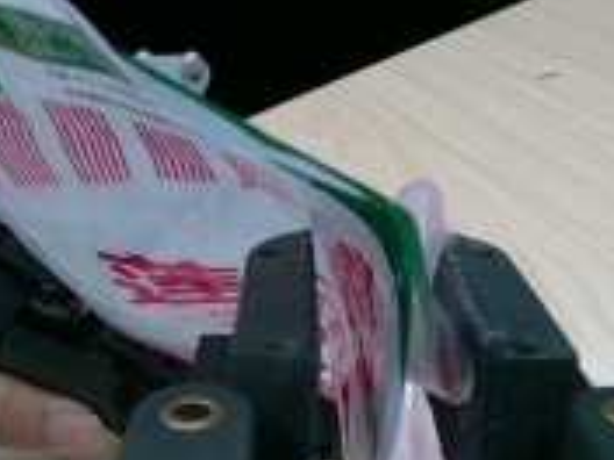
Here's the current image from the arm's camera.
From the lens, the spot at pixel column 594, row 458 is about 6.4 cm away.
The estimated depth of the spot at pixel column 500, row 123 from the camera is 45.3 cm.
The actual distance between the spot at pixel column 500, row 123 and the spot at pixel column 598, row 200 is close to 9.7 cm.
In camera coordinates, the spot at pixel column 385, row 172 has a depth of 43.8 cm.
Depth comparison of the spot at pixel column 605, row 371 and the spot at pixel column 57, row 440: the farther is the spot at pixel column 605, row 371.
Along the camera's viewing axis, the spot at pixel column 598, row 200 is 37.4 cm out.
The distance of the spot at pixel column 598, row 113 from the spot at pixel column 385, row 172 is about 12.7 cm.
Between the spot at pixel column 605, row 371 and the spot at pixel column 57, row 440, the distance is 20.0 cm.
